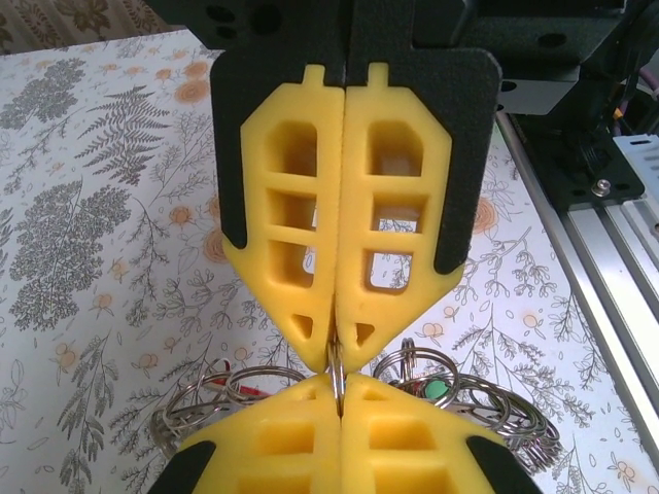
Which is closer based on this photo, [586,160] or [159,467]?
[159,467]

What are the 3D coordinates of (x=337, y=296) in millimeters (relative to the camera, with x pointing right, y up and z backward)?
(1, -11, -86)

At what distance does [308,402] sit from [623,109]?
17.24 inches

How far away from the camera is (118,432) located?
10.26 inches

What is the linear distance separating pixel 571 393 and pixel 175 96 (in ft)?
1.516

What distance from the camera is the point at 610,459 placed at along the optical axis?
0.747 ft

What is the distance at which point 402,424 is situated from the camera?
0.235 feet

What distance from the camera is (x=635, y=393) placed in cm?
24.5

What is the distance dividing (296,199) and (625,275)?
0.293 m

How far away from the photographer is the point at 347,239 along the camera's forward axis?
8.2cm

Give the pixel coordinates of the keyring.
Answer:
(337,365)

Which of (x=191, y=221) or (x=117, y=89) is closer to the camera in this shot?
(x=191, y=221)

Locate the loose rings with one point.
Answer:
[494,412]

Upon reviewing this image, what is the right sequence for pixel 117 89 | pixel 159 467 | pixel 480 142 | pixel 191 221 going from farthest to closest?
1. pixel 117 89
2. pixel 191 221
3. pixel 159 467
4. pixel 480 142

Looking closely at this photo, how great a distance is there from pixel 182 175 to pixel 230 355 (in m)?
0.189

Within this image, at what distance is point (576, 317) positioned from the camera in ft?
0.896

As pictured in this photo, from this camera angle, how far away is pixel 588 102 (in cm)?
31.7

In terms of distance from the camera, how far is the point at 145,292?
315 mm

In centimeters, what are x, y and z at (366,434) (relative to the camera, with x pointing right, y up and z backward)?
(0.5, -3.1, -6.6)
